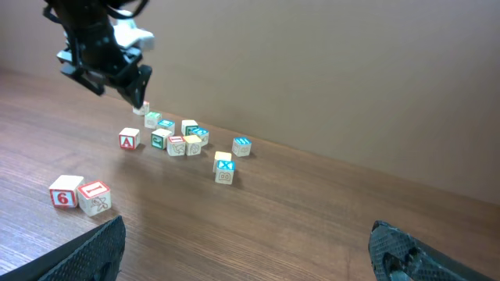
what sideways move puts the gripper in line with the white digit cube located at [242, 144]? Roughly 1.4 centimeters left for the white digit cube located at [242, 144].
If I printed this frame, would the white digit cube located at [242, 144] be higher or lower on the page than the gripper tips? The white digit cube located at [242, 144] is higher in the frame.
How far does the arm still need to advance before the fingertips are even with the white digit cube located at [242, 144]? 41.7 centimeters ahead.
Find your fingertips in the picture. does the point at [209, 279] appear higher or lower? In the picture, the point at [209, 279] appears lower than the fingertips.
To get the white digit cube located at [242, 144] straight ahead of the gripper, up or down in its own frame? In the end effector's frame, pointing straight at the white digit cube located at [242, 144] requires the gripper to move down.
